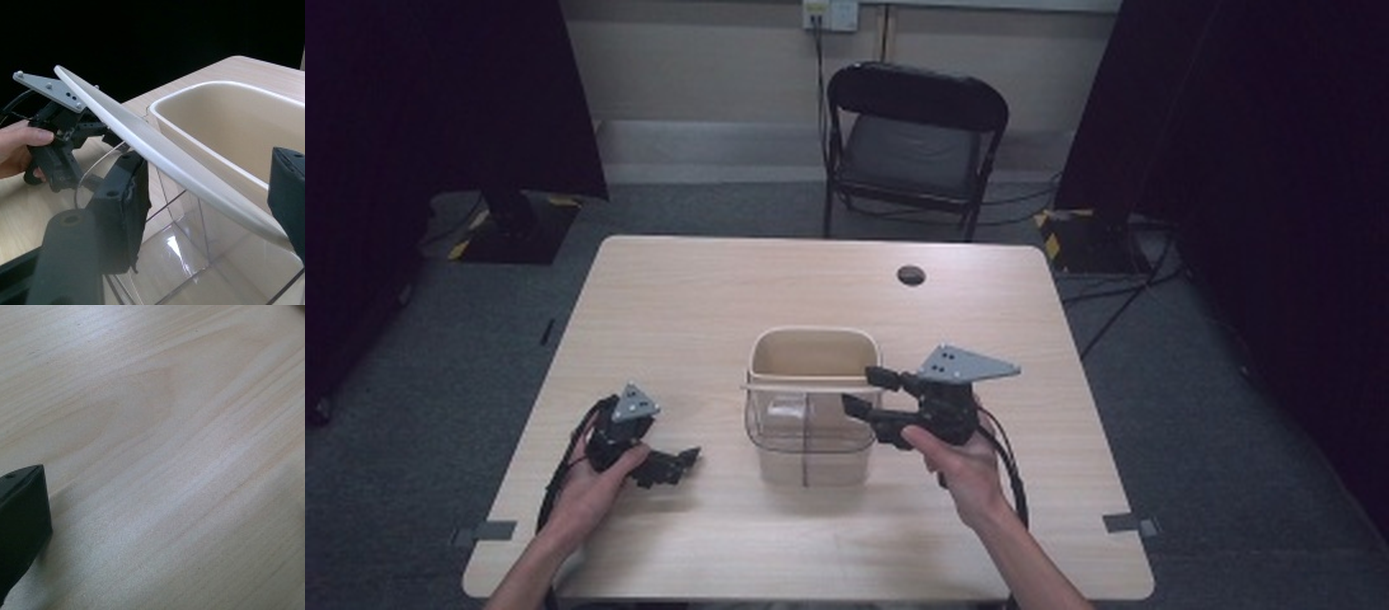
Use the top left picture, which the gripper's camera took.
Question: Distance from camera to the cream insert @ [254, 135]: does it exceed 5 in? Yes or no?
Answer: yes

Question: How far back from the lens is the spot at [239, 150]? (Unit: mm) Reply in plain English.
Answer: The camera is separated from the spot at [239, 150] by 246 mm.

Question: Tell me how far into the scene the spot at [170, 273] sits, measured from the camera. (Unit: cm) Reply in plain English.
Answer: The depth of the spot at [170, 273] is 25.4 cm.

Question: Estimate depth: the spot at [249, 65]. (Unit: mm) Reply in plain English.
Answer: From the viewpoint of this photo, the spot at [249, 65] is 596 mm away.

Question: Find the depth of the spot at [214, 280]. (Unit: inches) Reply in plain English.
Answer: Measured from the camera, the spot at [214, 280] is 9.4 in away.

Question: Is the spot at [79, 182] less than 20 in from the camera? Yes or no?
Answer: yes

